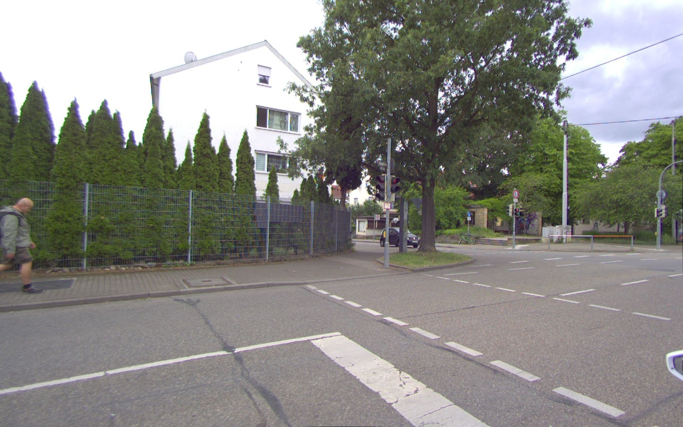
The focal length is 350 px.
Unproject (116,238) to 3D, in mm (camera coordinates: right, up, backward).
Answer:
(-5944, -555, -9158)

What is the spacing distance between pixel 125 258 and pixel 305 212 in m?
6.37

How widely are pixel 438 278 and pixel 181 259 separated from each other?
727 cm

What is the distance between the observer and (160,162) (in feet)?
32.6

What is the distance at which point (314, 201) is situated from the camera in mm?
14376

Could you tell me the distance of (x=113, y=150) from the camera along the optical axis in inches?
361

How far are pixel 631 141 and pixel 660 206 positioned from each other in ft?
53.0

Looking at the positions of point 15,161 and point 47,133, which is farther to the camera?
point 47,133

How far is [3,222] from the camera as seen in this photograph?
6229 mm

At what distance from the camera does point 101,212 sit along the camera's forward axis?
29.4 feet

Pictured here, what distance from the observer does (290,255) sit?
12882 mm

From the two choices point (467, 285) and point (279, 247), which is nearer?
point (467, 285)

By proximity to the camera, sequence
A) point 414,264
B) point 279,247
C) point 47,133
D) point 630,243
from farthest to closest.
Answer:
point 630,243 > point 279,247 > point 414,264 > point 47,133

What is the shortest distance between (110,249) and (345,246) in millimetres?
10641

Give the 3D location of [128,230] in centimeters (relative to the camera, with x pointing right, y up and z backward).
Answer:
(-575, -36, -935)

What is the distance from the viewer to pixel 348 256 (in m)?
13.5

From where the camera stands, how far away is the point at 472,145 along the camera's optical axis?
1373 cm

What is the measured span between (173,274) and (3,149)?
468 centimetres

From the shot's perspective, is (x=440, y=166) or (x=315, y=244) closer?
(x=315, y=244)

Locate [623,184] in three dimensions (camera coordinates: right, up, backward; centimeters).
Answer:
(2271, 244, -2849)

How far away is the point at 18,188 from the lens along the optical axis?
8081 millimetres

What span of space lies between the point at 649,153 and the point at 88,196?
49.6m

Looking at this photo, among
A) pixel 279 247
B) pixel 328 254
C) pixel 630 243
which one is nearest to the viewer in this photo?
pixel 328 254
